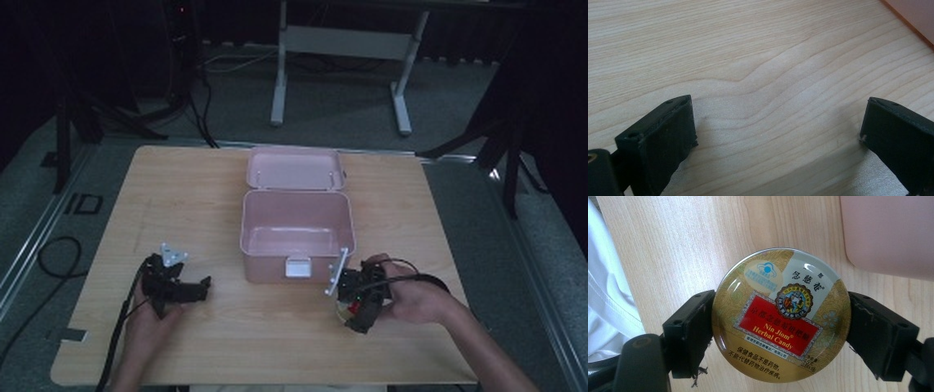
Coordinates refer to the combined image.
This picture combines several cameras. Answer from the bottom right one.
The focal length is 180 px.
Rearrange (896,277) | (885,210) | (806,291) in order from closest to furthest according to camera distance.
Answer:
(806,291)
(885,210)
(896,277)

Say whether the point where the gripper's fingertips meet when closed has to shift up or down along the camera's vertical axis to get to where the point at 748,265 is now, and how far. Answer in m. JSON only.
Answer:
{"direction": "up", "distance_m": 0.019}

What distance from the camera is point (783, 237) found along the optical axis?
0.154 m

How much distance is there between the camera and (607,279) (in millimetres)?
199

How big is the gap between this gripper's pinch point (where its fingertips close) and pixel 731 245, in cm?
7.1

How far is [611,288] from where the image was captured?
0.198 metres

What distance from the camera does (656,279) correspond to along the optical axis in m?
0.155

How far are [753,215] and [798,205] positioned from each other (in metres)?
0.039

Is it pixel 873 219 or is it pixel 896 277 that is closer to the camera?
pixel 873 219

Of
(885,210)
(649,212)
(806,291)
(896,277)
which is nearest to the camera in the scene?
(806,291)

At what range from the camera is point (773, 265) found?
7.8 centimetres

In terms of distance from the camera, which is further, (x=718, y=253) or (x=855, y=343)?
(x=718, y=253)

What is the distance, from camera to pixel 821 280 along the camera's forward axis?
0.261ft

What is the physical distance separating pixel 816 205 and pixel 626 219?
0.518 ft

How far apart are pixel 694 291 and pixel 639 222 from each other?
0.071 m

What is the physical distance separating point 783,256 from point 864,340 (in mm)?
52

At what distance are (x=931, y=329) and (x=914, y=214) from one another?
0.514ft

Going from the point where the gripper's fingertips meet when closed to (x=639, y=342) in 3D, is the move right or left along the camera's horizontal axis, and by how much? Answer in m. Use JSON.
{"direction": "left", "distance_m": 0.052}

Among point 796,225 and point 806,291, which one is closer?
point 806,291

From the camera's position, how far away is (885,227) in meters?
0.103

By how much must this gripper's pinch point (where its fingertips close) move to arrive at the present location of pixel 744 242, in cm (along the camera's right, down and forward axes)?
(-2.2, -5.0, 4.1)

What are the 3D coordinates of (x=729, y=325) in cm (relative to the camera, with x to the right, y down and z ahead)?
(-1.5, 1.5, 8.4)

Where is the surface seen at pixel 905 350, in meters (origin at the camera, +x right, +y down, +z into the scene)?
(0.053, 0.021, 0.065)

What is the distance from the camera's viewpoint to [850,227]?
140 mm

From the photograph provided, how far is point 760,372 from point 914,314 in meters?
0.179

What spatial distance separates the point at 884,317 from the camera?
0.069m

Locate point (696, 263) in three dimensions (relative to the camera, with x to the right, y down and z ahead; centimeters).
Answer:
(-5.6, -2.6, 15.4)
